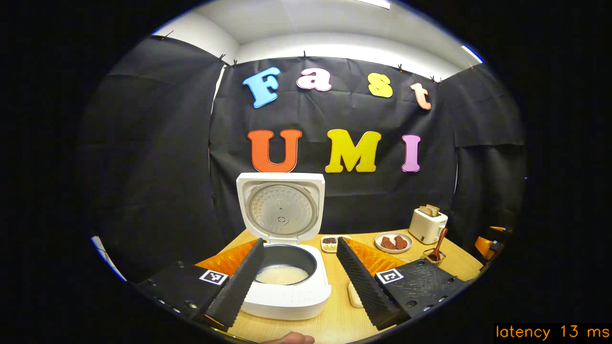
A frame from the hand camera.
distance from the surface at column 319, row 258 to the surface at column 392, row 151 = 801 mm
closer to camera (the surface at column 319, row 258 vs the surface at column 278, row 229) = the surface at column 319, row 258
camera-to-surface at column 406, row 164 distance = 816 mm
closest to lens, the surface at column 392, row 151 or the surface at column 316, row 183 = the surface at column 316, row 183
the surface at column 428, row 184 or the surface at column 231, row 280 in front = the surface at column 231, row 280
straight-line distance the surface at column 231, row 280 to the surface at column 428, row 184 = 1183 mm
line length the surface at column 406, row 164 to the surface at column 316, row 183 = 766 mm
